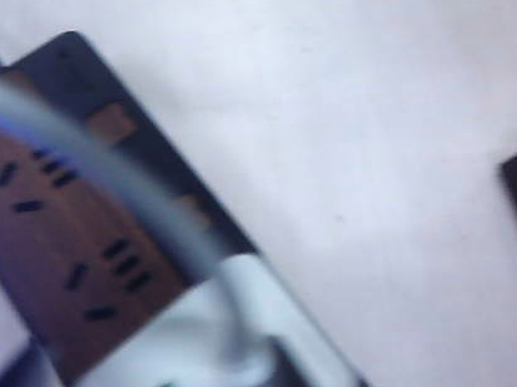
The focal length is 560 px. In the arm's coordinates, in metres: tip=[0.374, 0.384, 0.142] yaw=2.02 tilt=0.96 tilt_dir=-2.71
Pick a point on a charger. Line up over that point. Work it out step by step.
Charger: pixel (216, 359)
Spot straight below the gripper: (173, 360)
Error right in the picture ≈ 0.012 m
Error up in the picture ≈ 0.001 m
Picture right, in the arm's axes = (cos(yaw), sin(yaw)) = (cos(2.02), sin(2.02)) = (-0.434, 0.901)
Picture up, in the arm's axes = (-sin(yaw), cos(yaw)) = (-0.901, -0.434)
Move = error right · picture right + error up · picture up = 0.012 · (-0.434, 0.901) + 0.001 · (-0.901, -0.434) = (-0.006, 0.010) m
Goal = tip + move = (0.374, 0.384) + (-0.006, 0.010) = (0.368, 0.394) m
Length of the move = √((-0.006)² + 0.010²) = 0.012 m
Lined up already (within 0.02 m)? 0.012 < 0.02, so yes
